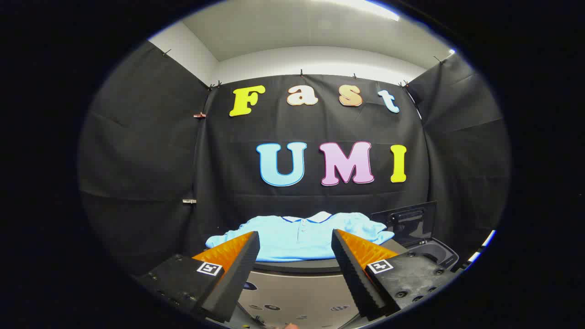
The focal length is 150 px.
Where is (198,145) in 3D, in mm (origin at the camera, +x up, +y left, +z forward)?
(218, 729, 945)

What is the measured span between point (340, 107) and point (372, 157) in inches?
19.16

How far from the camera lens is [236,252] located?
0.09 meters

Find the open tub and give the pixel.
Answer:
(432, 253)

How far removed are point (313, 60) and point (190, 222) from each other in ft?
6.44

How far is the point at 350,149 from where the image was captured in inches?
37.28

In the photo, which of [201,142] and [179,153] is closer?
[179,153]

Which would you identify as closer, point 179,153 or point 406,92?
point 179,153

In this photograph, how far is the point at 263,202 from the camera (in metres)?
0.93

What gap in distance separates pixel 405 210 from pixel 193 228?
1273mm

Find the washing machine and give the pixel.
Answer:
(297, 285)

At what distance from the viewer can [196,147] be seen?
941 millimetres

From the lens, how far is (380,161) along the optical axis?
3.011ft

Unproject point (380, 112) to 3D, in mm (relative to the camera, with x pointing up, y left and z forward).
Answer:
(541, -690, 987)

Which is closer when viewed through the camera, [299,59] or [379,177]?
[379,177]

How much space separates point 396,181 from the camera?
34.92 inches

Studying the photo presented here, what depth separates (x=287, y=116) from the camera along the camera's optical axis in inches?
39.10

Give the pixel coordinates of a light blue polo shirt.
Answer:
(299, 237)

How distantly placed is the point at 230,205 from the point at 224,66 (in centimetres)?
163.7

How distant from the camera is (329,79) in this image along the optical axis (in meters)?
1.04
